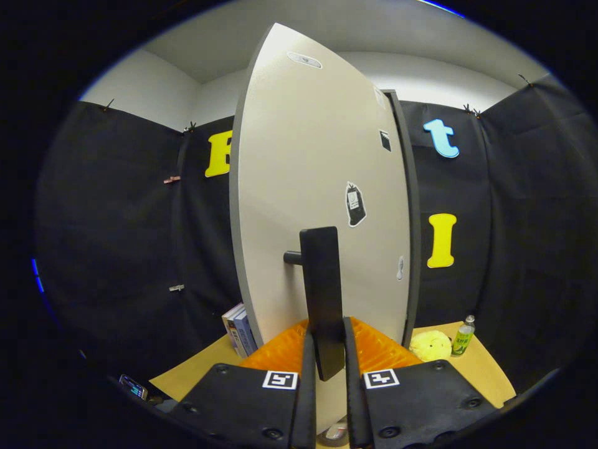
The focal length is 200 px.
the spot at pixel column 199, row 325 distance to camera ... 102.1 centimeters
camera depth of the small green-labelled bottle @ column 463, row 337 ... 42.2 centimeters
farther target (the spot at pixel column 207, row 136, the spot at pixel column 438, row 136) ... The spot at pixel column 207, row 136
